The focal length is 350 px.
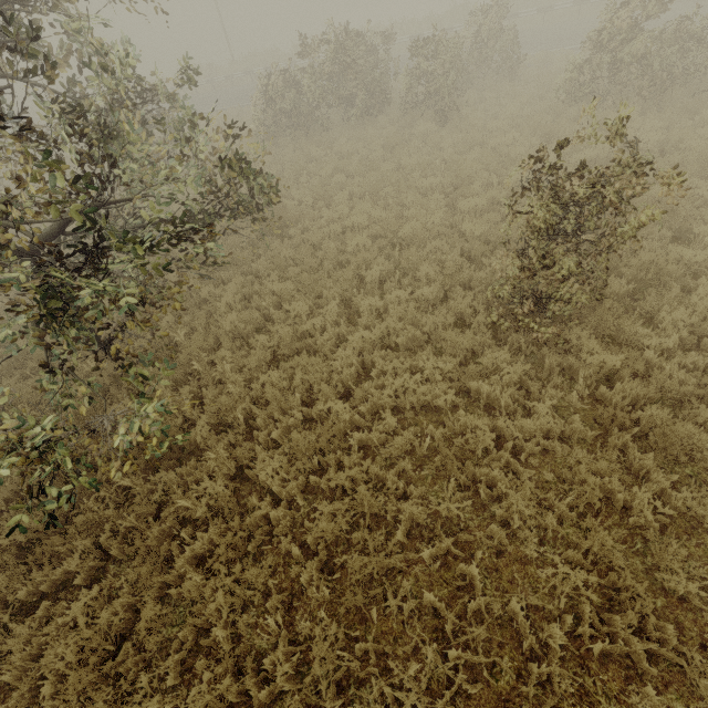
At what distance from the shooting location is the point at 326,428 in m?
5.31

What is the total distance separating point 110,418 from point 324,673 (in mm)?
3613

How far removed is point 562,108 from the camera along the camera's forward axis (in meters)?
11.9

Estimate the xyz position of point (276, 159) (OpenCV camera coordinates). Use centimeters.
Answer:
(-325, -809, 1474)

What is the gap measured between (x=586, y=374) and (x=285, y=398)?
4.78m

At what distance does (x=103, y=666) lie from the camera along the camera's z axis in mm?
3848

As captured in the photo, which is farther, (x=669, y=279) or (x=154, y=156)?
(x=154, y=156)

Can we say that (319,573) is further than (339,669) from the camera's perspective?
Yes

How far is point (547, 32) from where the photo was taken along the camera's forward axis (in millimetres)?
20297

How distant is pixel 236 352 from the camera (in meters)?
7.40

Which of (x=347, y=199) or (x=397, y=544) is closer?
(x=397, y=544)

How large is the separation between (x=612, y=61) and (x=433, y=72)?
19.0ft

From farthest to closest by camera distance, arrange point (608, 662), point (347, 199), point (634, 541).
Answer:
point (347, 199)
point (634, 541)
point (608, 662)

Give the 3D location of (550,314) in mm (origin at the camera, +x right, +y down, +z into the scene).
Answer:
(3085, -617, 5562)

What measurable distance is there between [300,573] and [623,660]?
10.9 feet

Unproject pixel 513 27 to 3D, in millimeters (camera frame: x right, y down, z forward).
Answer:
(6957, -14227, 15406)

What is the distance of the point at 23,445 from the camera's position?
3707 millimetres

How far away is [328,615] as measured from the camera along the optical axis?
4.14m

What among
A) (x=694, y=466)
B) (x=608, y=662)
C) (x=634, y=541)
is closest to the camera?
(x=608, y=662)

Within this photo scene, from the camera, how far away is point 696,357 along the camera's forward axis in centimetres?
517

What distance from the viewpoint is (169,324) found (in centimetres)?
823

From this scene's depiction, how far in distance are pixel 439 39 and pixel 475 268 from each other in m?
10.9

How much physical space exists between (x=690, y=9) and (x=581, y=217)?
24304 mm
